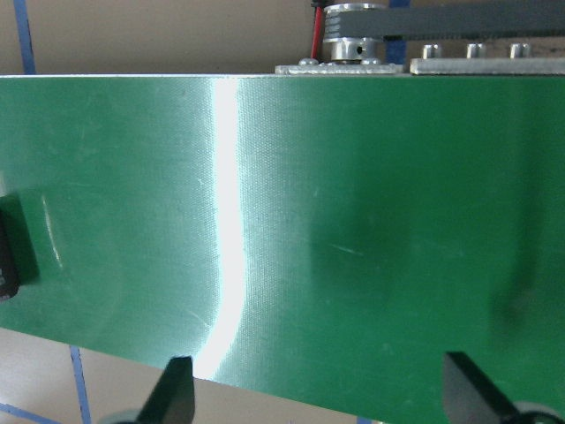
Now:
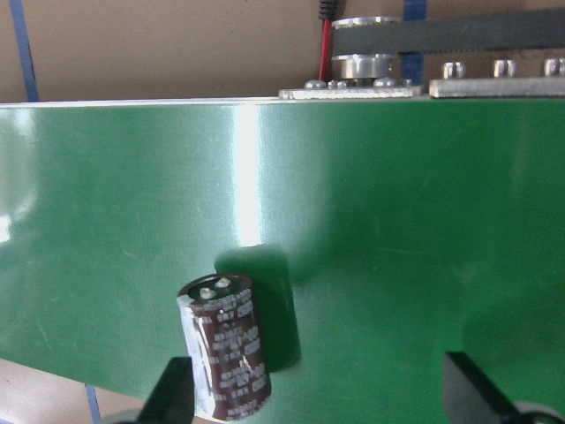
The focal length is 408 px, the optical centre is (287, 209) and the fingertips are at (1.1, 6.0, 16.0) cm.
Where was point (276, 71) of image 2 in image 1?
[272, 53]
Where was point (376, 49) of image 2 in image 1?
[363, 33]
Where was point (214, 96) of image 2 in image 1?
[214, 72]
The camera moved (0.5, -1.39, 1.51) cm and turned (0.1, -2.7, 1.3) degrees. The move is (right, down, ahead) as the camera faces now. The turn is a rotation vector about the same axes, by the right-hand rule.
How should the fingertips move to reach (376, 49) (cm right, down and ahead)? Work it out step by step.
Same point in image 1: (363, 33)
Lens distortion: small
With the camera's turn undone = (363, 33) rotated by (-0.1, 2.7, -1.3) degrees = (379, 30)
Parallax in y = 30 - 49 = -19 px
Pixels from centre = 30 - 209 = -179 px
Depth = (focal length * move down - pixels from centre * move ahead) / parallax = (408 * (-1.39) - (-179) * 1.51) / (-19) = (-567.12 - (-270.29)) / (-19) = -296.83 / (-19) = 15.6 cm
Right of the camera = (x - centre x) * depth / focal length = (376 - 287) * 15.6 / 408 = 3.4 cm
Down from the camera = (y - centre y) * depth / focal length = (49 - 209) * 15.6 / 408 = -6.1 cm
From the fingertips = (right, down, depth) - fingertips = (3.4, -6.1, 15.6) - (1.1, 6.0, 16.0) = (2.3, -12.1, -0.4) cm
If I closed now, would that point be between the fingertips? no
